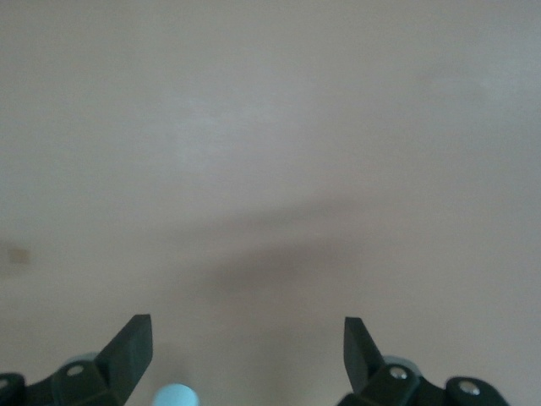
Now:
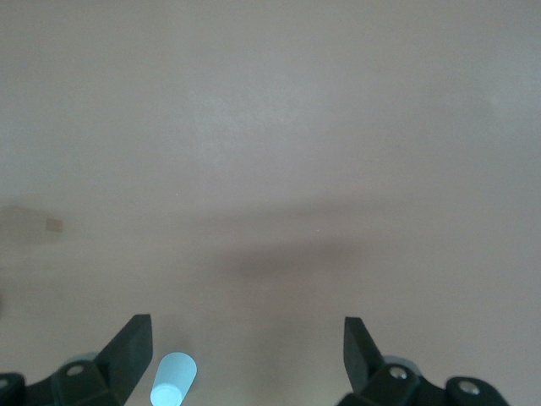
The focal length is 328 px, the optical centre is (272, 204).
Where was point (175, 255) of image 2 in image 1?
[162, 275]
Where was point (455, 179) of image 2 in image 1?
[453, 167]
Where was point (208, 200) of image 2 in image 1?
[195, 211]
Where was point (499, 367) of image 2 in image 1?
[512, 357]
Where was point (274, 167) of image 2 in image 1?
[264, 169]
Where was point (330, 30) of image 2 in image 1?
[312, 19]
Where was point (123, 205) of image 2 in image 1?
[99, 225]
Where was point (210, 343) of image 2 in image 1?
[209, 369]
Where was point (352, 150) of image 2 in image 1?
[346, 145]
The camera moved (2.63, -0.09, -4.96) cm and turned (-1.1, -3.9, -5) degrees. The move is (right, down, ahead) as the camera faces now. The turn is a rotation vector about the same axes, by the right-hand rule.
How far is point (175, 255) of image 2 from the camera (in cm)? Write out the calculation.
Same point in image 1: (162, 275)
Lens distortion: small
Corrected for the turn = (162, 275) rotated by (1.1, 3.9, 5) degrees = (181, 258)
Parallax in x = 181 - 175 = 6 px, too small to triangulate
Depth by eye ≈ 62.0 cm
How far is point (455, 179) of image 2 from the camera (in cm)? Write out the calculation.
Same point in image 1: (453, 167)
Lens distortion: small
Corrected for the turn = (453, 167) rotated by (1.1, 3.9, 5) degrees = (487, 177)
Parallax in x = 487 - 455 = 32 px
Pixels from centre = 487 - 272 = 215 px
Depth = (focal length · move right - pixels from centre · move ahead) / parallax = (328 · 2.63 - 215 · (-4.96)) / 32 = (862.64 - (-1066.4)) / 32 = 1929.04 / 32 = 60.3 cm
